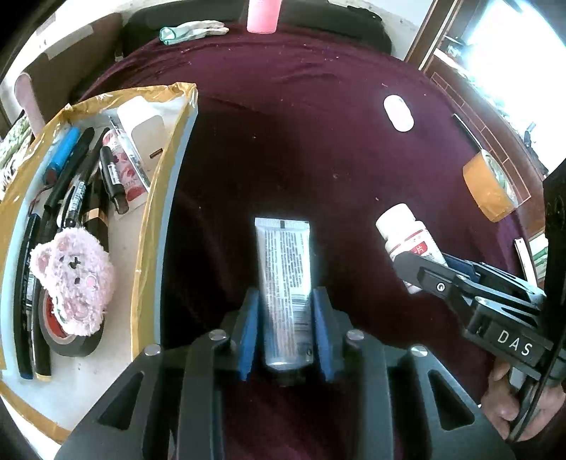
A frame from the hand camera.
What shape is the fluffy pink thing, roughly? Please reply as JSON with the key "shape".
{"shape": "rounded"}
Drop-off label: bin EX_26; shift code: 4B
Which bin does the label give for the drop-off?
Bin EX_26
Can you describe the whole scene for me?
A black gripper reaches over a table covered in dark maroon cloth, with its fingers around a small silvery-white item with a printed label. On the left is an open box with taped edges holding pens, a fluffy pink object and other bits. On the right there are a small white bottle, a roll of tape and a hand near a black lever.
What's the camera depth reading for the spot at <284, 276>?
About 4.7 in.
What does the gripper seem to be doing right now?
Picking up a small labelled item
